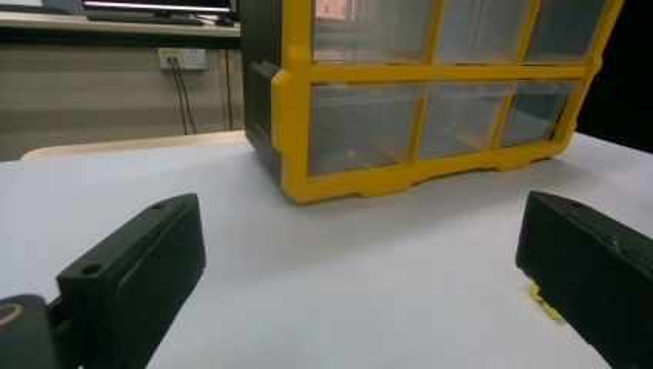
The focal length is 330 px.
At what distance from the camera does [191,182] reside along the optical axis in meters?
0.319

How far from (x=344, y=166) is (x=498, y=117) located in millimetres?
197

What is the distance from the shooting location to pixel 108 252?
6.4 centimetres

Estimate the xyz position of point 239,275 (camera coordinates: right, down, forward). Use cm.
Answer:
(-5.5, 5.9, 21.4)

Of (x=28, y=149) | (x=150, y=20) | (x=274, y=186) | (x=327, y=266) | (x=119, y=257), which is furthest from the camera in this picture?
(x=150, y=20)

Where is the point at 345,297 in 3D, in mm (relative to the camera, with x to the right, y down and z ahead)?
(13, 70, 205)

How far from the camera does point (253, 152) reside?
39.3cm

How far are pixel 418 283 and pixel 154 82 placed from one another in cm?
137.0

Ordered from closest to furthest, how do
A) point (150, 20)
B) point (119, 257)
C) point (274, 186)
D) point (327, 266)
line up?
point (119, 257)
point (327, 266)
point (274, 186)
point (150, 20)

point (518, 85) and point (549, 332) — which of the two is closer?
point (549, 332)

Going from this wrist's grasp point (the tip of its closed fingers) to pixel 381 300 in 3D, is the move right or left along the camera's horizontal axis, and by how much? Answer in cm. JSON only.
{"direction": "right", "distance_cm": 2.4}

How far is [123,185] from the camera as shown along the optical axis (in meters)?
0.304

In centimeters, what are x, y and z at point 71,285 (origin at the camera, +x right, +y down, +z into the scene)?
(-4.3, 1.7, 5.6)

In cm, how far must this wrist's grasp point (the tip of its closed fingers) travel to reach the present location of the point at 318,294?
11.2

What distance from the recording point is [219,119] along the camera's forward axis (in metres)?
1.447

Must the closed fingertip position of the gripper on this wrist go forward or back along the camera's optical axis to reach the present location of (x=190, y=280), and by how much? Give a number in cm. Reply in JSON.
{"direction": "back", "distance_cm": 2.8}

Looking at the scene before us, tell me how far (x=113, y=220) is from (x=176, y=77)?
1.223m

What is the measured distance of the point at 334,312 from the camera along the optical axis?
19.3 centimetres

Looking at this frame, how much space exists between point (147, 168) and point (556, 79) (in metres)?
0.461

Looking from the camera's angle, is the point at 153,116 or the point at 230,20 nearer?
the point at 153,116

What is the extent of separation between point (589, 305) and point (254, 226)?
0.222 meters

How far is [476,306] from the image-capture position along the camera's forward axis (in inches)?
8.10

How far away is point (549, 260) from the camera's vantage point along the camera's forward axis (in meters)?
0.081

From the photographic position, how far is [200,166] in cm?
35.0

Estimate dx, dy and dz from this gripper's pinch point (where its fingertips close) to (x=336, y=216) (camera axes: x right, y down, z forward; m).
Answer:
(-0.001, 0.021, 0.172)

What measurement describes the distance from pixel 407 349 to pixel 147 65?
1404 millimetres

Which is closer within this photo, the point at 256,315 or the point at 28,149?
the point at 256,315
